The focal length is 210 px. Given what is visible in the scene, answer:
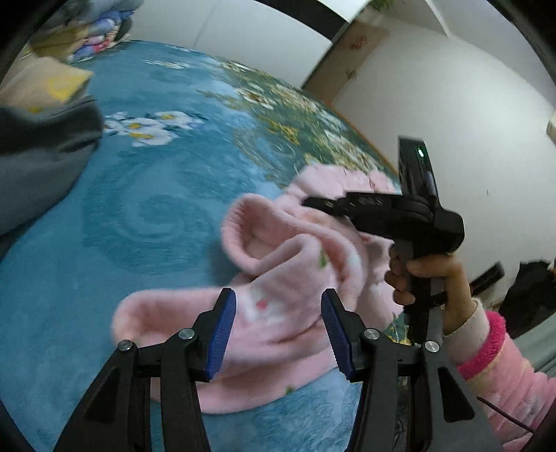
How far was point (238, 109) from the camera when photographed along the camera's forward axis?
474 millimetres

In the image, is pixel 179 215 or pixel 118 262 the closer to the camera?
pixel 118 262

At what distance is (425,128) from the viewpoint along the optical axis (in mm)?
1612

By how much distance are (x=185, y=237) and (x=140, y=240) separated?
46 millimetres

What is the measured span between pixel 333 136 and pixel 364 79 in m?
2.468

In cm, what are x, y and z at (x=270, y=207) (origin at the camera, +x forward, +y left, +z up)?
(17.7, 0.5, 2.6)

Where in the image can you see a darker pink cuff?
[493,346]

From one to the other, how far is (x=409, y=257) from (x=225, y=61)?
1381mm

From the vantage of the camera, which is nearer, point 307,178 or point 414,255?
point 414,255

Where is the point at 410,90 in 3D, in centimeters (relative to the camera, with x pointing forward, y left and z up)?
(164.8, -154.5, 172.0)

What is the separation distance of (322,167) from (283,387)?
1.217ft

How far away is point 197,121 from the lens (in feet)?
1.146

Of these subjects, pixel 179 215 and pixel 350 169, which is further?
pixel 350 169

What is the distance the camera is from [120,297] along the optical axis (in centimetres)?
13.4

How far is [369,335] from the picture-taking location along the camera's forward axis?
0.072m

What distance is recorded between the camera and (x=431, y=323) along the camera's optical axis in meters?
0.152

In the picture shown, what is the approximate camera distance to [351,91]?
7.660 feet

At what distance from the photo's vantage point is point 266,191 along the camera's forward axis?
309 millimetres
